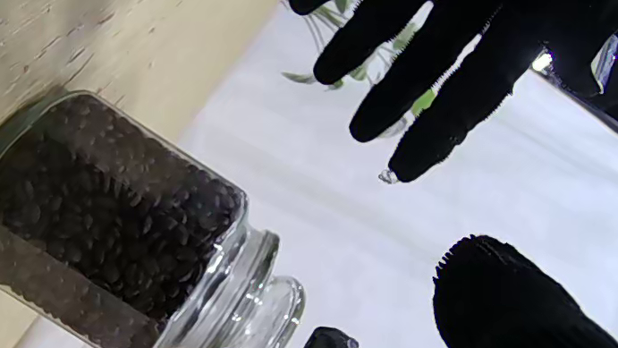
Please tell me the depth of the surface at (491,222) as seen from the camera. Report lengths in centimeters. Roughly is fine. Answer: About 91 cm from the camera.
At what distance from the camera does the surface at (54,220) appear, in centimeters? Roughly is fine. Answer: Close to 21 cm.
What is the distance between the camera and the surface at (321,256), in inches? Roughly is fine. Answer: Depth: 28 in.
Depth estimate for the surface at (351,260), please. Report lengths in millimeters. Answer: About 731 mm.
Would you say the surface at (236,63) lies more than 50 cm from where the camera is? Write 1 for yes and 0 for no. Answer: 1
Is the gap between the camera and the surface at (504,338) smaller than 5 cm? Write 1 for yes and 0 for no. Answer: 0
